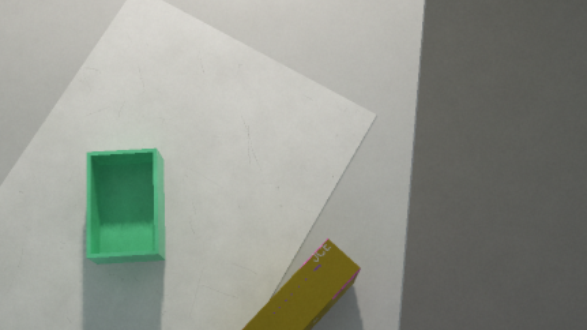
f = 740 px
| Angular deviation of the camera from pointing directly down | 17° |
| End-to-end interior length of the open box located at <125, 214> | 9.7 centimeters |
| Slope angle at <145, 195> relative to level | 0° |
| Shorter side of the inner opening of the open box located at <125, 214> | 6.1 centimeters |
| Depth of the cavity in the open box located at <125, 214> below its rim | 3.3 centimeters |
